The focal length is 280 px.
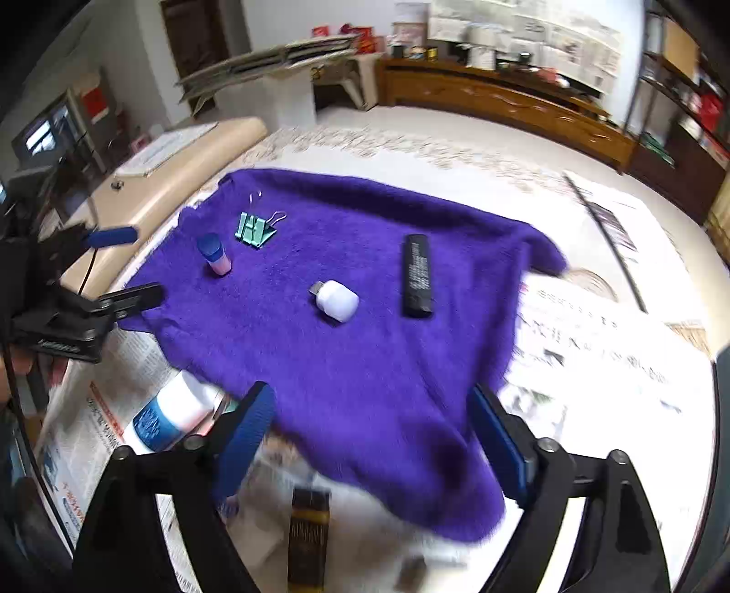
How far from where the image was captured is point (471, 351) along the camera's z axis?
181 millimetres

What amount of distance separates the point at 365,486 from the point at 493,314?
14.0cm

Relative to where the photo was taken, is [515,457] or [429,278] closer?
[515,457]

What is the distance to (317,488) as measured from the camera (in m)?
0.147

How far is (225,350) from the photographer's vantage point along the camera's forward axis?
0.646ft

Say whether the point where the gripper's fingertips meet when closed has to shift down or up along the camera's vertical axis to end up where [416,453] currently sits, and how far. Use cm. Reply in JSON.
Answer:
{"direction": "down", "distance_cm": 3.7}

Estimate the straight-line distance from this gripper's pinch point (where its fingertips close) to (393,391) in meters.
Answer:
0.049

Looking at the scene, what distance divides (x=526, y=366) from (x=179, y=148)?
64.4 centimetres

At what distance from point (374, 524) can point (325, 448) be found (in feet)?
0.207

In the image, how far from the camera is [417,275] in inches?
8.23

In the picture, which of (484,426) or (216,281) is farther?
(216,281)

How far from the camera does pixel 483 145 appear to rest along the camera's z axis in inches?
48.45

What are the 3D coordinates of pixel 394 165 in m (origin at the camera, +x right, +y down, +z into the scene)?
(0.032, -0.193, 0.335)

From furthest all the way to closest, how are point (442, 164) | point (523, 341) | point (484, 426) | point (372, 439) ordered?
1. point (442, 164)
2. point (523, 341)
3. point (372, 439)
4. point (484, 426)

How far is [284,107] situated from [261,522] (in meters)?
1.620

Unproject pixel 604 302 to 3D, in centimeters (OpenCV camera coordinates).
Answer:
(22.5, -0.9, 20.2)

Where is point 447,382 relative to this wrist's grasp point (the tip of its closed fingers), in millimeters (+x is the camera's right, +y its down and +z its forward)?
(47, 8, 41)

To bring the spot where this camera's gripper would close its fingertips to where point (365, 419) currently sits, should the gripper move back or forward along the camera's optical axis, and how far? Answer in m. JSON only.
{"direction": "forward", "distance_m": 0.035}

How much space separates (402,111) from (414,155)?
165.7 cm

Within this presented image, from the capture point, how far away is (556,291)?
0.698 ft

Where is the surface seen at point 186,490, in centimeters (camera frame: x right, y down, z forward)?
(-4.6, 4.5, 4.8)

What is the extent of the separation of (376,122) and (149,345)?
5.670 ft

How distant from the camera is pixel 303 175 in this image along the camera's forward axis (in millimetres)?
271

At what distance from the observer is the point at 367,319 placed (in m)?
0.204

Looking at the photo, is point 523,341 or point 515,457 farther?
point 523,341

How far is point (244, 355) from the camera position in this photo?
194mm

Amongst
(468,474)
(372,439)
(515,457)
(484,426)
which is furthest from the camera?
(372,439)
